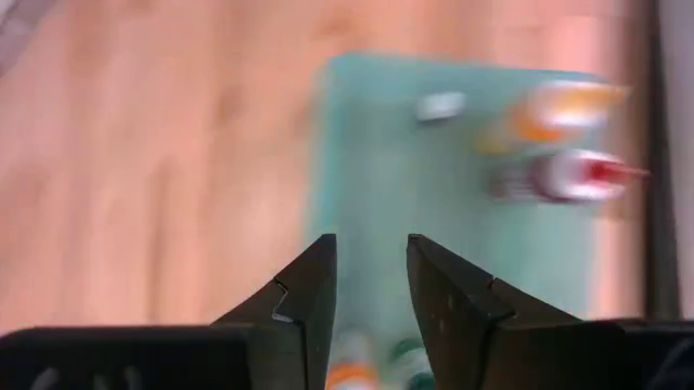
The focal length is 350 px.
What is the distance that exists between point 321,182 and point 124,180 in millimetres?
166

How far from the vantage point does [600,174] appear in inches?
7.38

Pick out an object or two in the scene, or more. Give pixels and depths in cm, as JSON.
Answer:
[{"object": "red bottle", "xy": [569, 172], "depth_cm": 19.6}, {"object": "orange bottle", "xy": [553, 108], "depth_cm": 19.7}]

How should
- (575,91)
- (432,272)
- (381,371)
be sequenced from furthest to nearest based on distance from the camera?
(381,371) > (575,91) > (432,272)

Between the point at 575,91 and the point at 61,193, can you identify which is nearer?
the point at 575,91

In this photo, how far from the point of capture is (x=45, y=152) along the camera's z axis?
0.969 ft

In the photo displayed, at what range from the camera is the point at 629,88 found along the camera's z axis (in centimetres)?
29.0

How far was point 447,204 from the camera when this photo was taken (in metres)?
0.29

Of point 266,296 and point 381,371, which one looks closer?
point 266,296

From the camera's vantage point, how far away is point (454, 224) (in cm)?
28.7

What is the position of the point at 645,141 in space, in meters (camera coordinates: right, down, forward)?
(0.245, -0.044, 0.286)

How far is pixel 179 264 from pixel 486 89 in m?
0.29

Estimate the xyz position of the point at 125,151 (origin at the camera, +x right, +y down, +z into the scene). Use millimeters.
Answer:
(-187, -37, 294)

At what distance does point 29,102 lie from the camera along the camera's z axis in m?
0.30

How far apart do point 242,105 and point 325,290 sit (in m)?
0.25

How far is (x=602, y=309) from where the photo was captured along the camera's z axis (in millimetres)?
282

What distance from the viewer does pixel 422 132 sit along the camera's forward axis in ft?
0.96

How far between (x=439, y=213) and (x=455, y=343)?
0.720 feet
